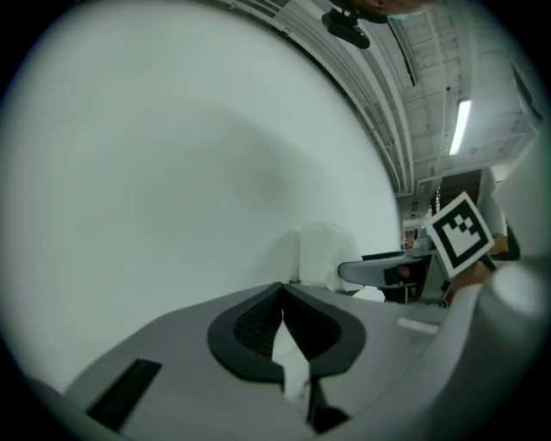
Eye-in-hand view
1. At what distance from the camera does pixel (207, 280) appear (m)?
Estimated at 0.156 m.
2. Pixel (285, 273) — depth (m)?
Maybe 0.236 m.
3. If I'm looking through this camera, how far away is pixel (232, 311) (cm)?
Roughly 6.2 cm.
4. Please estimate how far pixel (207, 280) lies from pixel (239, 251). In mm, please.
~62 mm
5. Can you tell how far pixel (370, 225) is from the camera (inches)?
It's about 25.5 in away.
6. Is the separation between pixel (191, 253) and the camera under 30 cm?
yes
